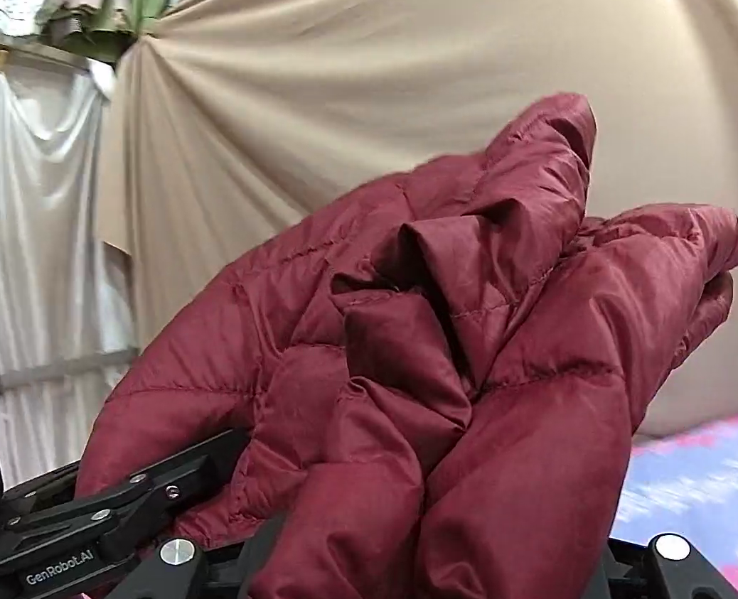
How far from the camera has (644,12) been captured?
16.43 inches

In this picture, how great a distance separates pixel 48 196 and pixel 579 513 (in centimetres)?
103.3

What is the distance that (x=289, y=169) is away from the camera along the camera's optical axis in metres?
0.653

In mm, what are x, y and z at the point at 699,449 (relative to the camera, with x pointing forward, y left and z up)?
(452, -460, -210)

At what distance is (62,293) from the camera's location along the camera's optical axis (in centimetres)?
73.1

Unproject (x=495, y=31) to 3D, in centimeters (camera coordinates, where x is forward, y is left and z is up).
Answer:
(50.6, -16.8, 38.0)

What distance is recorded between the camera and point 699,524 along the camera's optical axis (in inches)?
13.52

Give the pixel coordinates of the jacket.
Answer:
[474, 357]

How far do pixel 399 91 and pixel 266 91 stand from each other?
23.5 centimetres

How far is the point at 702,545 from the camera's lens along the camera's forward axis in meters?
0.315

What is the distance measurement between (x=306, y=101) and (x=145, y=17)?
732mm

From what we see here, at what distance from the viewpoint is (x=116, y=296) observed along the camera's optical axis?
829mm

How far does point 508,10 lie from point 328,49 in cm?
28.4

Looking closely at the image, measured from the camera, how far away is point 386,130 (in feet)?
1.921

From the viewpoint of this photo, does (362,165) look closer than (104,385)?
Yes

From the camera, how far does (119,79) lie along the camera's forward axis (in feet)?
2.701

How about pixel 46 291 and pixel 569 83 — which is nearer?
pixel 569 83
